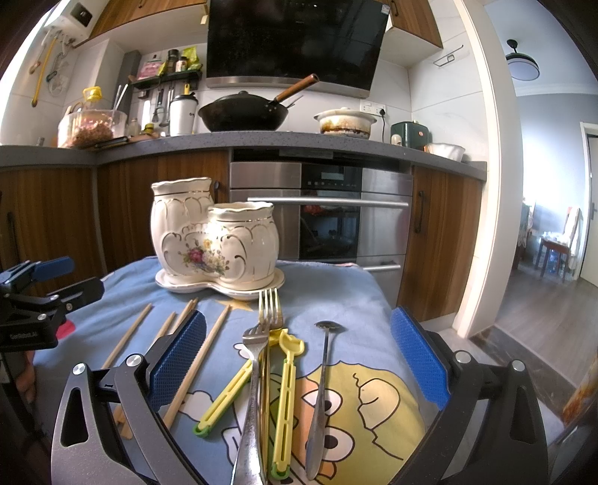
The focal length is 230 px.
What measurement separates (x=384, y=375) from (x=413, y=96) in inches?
63.42

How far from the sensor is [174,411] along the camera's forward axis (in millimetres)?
113

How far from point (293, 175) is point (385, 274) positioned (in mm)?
457

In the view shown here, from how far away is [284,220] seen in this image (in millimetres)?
665

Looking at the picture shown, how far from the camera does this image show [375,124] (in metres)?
1.179

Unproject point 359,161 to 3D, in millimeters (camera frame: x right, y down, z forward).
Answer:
(194, -276, 693)

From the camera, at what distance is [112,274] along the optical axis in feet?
0.983

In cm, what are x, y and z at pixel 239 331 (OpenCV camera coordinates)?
(-6.3, 8.8, 22.3)

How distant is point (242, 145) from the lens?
561 mm

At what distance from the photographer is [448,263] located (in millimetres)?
841

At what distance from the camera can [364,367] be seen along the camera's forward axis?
17.1cm

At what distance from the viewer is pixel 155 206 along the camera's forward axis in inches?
9.67

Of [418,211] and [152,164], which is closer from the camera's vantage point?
[152,164]

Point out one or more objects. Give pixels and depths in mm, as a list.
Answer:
- wok (243, 112): 707 mm
- blue cartoon cloth (336, 291): 311 mm
- steel oven (321, 224): 691 mm
- small metal spoon (323, 377): 161 mm
- white ceramic two-pot utensil holder (213, 239): 250 mm

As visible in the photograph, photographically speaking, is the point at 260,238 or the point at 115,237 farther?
the point at 115,237

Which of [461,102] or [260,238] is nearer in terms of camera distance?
[260,238]

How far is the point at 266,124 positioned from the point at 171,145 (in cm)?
39.0

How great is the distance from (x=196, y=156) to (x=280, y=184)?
25.5 centimetres
